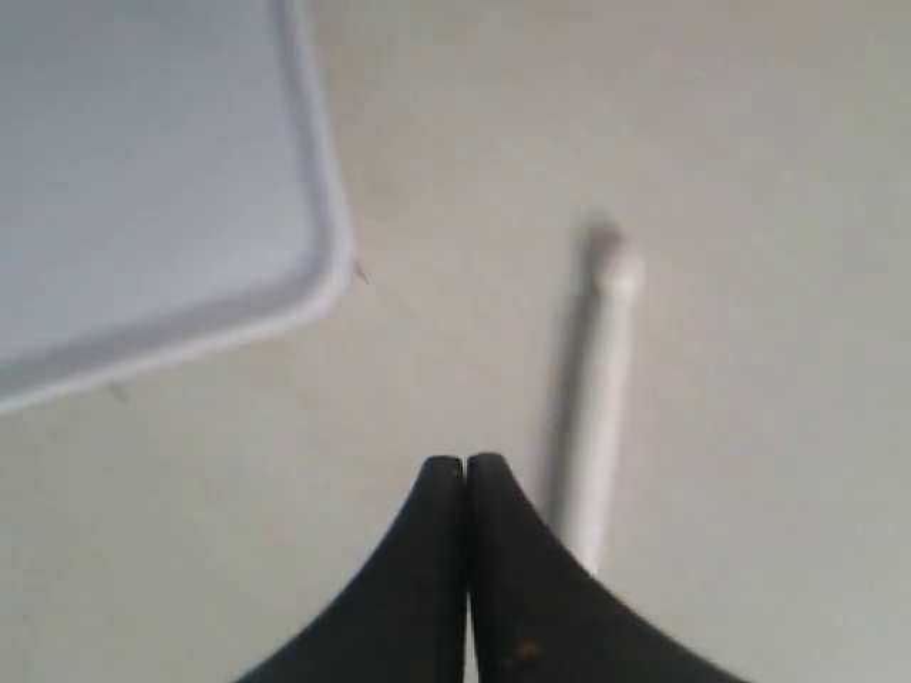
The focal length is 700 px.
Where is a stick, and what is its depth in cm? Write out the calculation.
Position in the image: (602, 399)
Opposite edges: (577, 398), (624, 404)
Span in the image = √((624 − 577)² + (404 − 398)²) = 47 px
Actual span ≈ 1.5 cm
Depth = focal length × actual span ÷ span in the image = 700 × 1.5 ÷ 47 = 22.3 cm
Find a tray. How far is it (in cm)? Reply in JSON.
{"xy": [172, 215], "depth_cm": 26.6}
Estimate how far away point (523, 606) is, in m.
0.073
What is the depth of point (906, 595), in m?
0.214
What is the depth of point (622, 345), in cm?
23.1
